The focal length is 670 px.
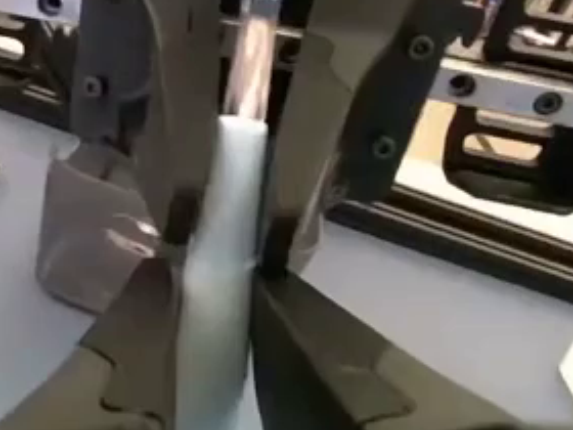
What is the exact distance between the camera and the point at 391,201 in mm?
561

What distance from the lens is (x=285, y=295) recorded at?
9.3cm

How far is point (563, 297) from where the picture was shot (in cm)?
55.6

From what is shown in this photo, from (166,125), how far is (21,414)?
0.06m

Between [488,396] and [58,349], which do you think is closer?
[58,349]

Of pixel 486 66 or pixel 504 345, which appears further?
pixel 504 345

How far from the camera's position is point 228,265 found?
103 millimetres

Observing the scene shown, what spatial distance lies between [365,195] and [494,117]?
4.0 cm

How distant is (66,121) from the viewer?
1.554 feet

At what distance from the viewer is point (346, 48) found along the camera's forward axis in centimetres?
13.6

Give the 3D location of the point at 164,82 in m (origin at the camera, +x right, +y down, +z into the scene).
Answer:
(-0.022, -0.024, 0.118)

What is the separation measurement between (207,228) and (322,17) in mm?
58

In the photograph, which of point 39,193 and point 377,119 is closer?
point 377,119

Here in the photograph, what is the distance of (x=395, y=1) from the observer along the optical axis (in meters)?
0.14

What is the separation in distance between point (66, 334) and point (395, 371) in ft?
0.91

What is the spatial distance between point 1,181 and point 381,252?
10.83 inches

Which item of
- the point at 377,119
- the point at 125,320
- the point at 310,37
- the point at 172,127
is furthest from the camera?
the point at 377,119

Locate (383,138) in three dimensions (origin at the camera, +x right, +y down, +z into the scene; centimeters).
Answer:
(2.1, -1.8, 16.0)

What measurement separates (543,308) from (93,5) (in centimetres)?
46.5

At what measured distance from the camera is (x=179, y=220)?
4.15 inches

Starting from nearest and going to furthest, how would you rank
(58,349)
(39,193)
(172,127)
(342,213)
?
(172,127) < (58,349) < (39,193) < (342,213)

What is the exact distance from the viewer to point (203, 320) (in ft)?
0.33

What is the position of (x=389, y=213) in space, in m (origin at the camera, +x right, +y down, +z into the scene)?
(0.074, -0.001, 0.528)
